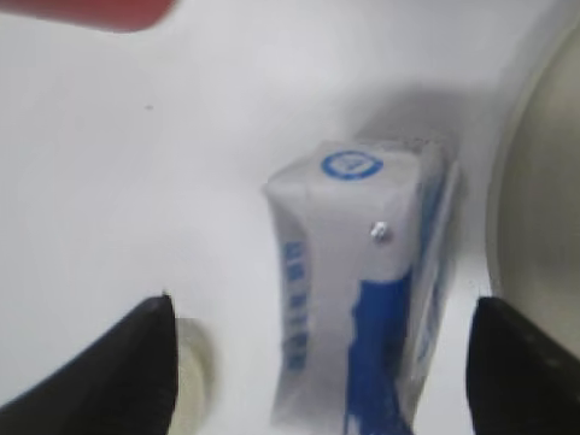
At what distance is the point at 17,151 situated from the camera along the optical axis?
25.8 cm

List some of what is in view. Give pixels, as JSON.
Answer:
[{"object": "milk", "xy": [355, 300]}]

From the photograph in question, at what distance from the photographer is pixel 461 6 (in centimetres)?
20.0

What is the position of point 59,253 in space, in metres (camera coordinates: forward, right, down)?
(0.261, -0.099, 0.015)

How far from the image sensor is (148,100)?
0.784ft

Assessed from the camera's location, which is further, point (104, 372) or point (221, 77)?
point (221, 77)

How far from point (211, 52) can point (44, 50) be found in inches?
2.93

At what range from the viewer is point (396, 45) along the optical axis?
0.682 ft

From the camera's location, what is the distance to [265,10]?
8.67 inches

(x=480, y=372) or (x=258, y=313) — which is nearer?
(x=480, y=372)

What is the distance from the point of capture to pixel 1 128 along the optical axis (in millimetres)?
258

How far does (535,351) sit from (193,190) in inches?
6.65

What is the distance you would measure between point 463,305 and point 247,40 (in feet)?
0.421

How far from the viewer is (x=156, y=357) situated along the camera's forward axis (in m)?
0.108

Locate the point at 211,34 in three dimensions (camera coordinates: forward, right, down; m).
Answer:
(0.228, -0.030, -0.071)

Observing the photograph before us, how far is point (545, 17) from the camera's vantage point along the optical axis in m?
0.192

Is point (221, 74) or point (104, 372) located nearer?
point (104, 372)

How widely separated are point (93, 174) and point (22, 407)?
18.1 cm
